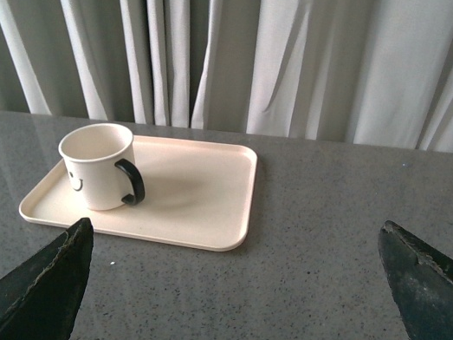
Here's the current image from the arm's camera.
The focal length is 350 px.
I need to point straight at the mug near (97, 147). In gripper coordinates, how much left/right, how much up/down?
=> 16.6 centimeters left / 17.0 centimeters down.
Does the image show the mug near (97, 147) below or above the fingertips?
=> Above.
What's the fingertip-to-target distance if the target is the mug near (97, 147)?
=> About 42.3 centimeters.
